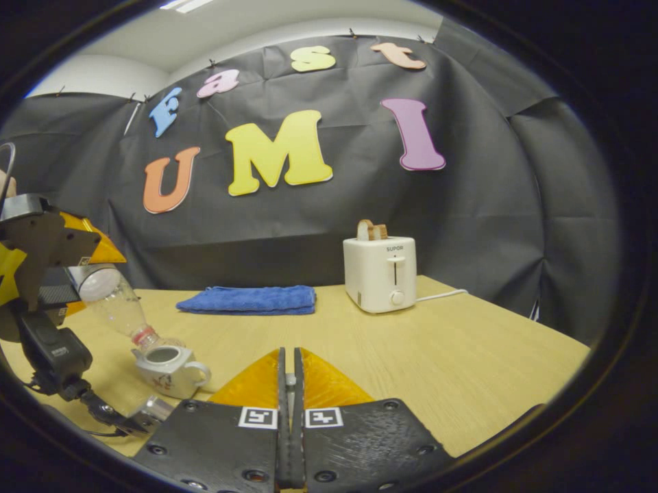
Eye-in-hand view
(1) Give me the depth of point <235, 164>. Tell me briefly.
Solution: Somewhere near 67.0 centimetres.
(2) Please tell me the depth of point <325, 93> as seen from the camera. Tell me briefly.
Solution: Roughly 63.3 centimetres.
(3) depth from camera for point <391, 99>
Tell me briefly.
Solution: Somewhere near 55.8 centimetres.
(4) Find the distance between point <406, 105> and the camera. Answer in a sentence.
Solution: The camera is 55.3 centimetres from point <406, 105>.
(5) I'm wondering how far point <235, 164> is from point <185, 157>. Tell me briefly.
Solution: Roughly 28.3 centimetres.
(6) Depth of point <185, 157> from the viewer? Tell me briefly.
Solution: Maybe 69.6 centimetres.
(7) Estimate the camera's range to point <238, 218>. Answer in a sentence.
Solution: It's 66.8 centimetres away.
